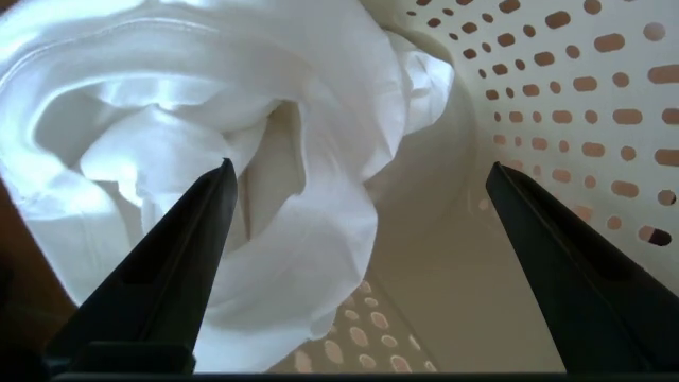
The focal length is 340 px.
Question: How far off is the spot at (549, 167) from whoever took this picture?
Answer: The depth is 41 cm.

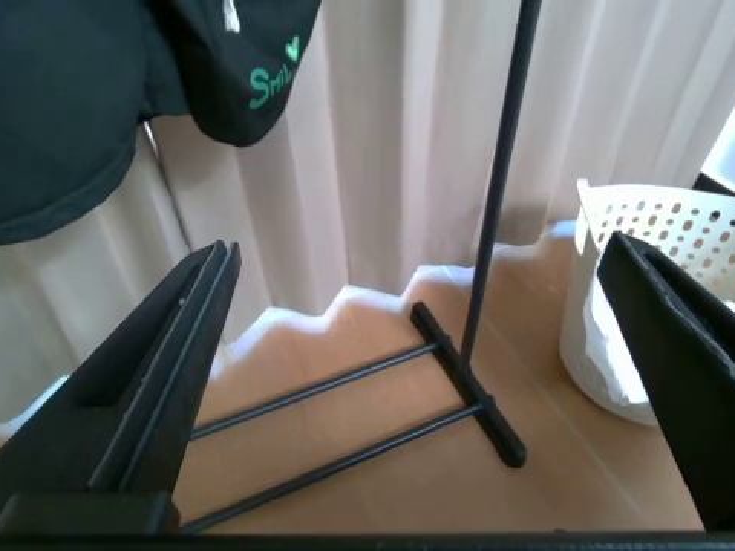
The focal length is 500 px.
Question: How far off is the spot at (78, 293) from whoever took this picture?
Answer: The depth is 84 cm.

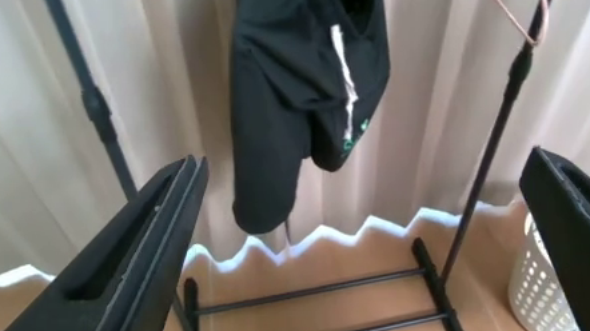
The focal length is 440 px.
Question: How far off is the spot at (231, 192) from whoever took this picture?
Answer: The depth is 125 cm.

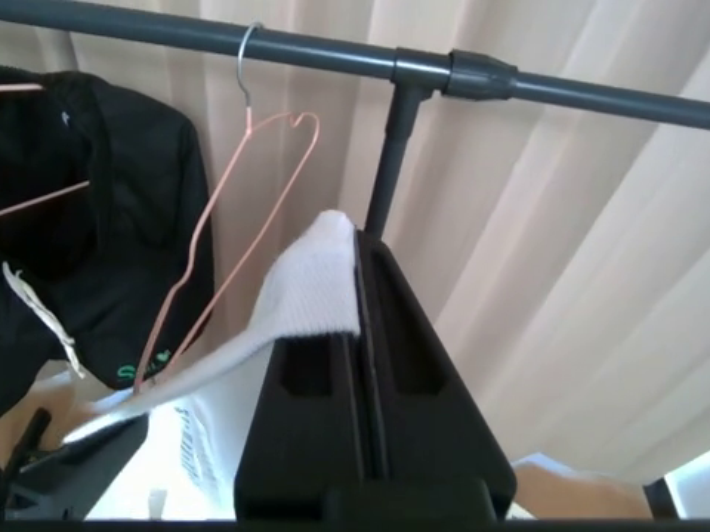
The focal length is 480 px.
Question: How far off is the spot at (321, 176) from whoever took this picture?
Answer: The depth is 77 cm.

